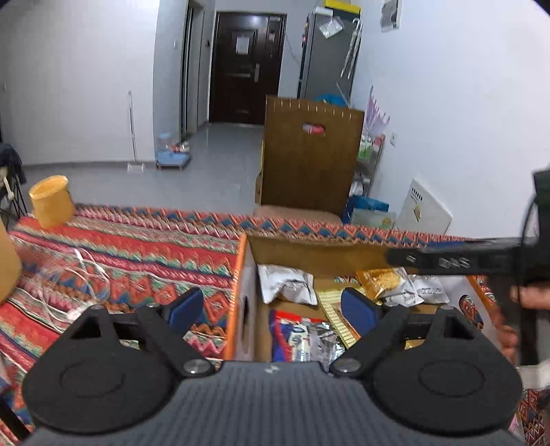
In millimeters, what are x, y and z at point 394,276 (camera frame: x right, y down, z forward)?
(166, 65, 320)

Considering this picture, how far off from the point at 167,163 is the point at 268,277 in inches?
95.20

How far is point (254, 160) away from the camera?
285.9 cm

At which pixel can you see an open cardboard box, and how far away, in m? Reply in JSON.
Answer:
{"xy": [241, 274], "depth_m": 0.263}

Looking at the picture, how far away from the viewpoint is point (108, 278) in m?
0.306

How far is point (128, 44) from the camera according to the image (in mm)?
1666

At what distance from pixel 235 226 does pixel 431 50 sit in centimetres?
149.4

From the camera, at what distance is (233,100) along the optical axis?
4.040m

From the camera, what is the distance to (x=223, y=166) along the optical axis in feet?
8.567

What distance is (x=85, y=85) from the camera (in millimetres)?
1826

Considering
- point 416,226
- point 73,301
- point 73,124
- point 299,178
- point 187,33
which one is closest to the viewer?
point 73,301

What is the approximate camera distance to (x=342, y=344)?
0.245 m

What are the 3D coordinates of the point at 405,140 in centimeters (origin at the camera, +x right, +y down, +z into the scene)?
(83.3, -55.4, 139.8)

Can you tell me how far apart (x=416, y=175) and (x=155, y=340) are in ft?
4.987

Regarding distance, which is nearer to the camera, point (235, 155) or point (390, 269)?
point (390, 269)

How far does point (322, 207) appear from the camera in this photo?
3.541ft

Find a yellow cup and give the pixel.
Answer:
(52, 201)

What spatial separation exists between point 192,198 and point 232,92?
286.8 centimetres

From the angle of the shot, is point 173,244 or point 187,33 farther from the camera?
point 187,33
